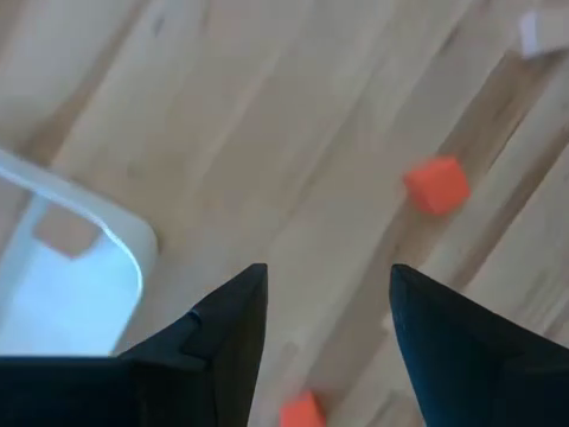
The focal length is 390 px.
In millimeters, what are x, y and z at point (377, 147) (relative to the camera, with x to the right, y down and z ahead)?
(69, -48, 280)

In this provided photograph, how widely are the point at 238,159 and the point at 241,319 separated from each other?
0.689ft

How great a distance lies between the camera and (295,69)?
267 millimetres

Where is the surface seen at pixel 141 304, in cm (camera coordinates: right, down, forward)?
(-10.4, 6.6, 28.3)

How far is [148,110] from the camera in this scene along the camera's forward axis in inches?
10.36

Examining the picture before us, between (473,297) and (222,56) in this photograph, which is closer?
(222,56)

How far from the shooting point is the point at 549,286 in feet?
1.019

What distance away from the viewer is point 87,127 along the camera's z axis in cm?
26.2

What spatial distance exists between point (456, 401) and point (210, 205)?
8.87 inches

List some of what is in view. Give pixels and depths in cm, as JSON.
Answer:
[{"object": "pale wood block", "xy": [66, 231], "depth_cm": 24.6}]

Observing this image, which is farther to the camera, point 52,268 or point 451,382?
point 52,268

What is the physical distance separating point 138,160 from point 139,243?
70 millimetres

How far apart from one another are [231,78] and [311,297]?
16.8 centimetres

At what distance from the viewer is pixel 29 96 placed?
0.255 m

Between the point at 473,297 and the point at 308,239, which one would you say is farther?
the point at 473,297

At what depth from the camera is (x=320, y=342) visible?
30.0cm

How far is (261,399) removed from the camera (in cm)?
30.3

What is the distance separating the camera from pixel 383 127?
0.912 feet
